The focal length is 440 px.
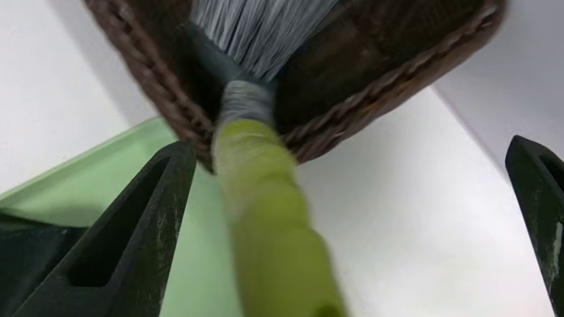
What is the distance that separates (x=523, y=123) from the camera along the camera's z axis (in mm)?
285

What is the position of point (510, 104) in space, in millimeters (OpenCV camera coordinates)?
(154, -37, 288)

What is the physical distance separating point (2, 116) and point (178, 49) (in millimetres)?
121

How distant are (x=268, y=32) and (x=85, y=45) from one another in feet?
0.491

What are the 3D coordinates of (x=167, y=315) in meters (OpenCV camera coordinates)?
(-0.066, 0.092, 0.260)

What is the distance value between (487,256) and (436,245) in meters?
0.038

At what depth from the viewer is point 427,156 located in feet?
1.057

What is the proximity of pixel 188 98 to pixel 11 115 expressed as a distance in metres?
0.159

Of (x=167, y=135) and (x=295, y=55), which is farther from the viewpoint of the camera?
(x=295, y=55)

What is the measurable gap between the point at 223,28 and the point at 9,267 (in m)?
0.165

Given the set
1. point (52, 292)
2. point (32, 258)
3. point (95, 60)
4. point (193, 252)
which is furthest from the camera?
point (95, 60)

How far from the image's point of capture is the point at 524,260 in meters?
0.301

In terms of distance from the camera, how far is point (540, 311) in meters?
0.289

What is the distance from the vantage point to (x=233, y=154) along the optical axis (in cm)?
16.3

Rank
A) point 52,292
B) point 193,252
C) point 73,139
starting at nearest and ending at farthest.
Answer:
point 52,292, point 193,252, point 73,139

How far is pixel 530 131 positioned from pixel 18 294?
1.023 feet

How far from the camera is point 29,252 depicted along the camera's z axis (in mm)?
228

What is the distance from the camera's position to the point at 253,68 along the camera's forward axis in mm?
248

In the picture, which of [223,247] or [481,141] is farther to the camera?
[481,141]

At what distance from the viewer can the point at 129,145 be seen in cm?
29.8

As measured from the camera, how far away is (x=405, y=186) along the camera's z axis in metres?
0.312

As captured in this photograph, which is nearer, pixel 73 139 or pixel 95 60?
pixel 73 139

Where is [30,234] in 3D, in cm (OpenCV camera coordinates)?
(-12.8, 3.9, 23.2)
